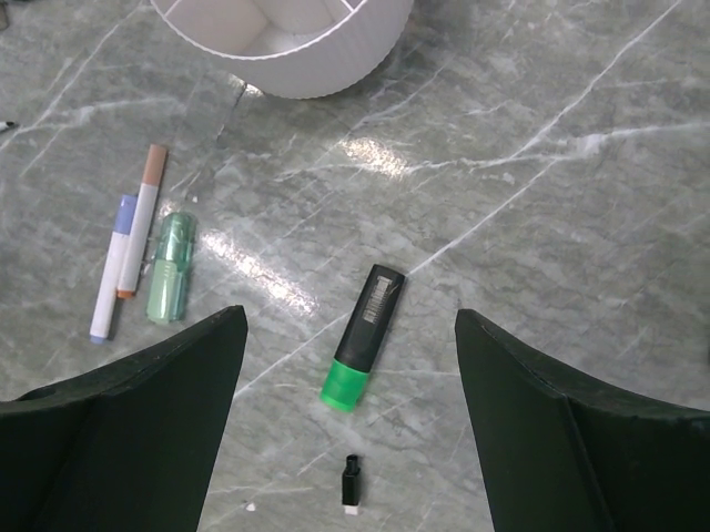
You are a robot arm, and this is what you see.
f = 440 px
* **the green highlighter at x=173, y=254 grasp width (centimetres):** 3
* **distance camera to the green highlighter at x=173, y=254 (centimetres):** 33
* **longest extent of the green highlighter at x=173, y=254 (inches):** 3
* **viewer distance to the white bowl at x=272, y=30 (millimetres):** 317
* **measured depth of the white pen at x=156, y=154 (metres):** 0.33
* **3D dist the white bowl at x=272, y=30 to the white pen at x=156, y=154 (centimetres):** 13
